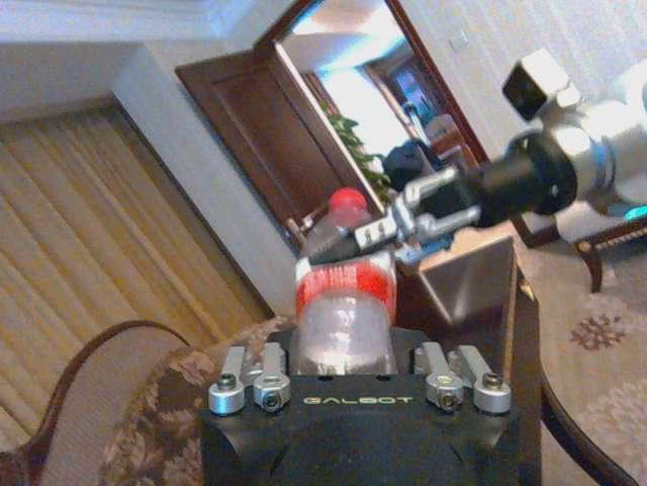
(1) Distance between the surface at column 299, row 226 and the surface at column 137, row 102 please
Solution: 123 cm.
(2) Which of these is closer to the viewer: the surface at column 119, row 354 or the surface at column 271, row 86?
Solution: The surface at column 119, row 354.
(3) The surface at column 171, row 132 is how far from the surface at column 271, row 86?
Solution: 71 cm.
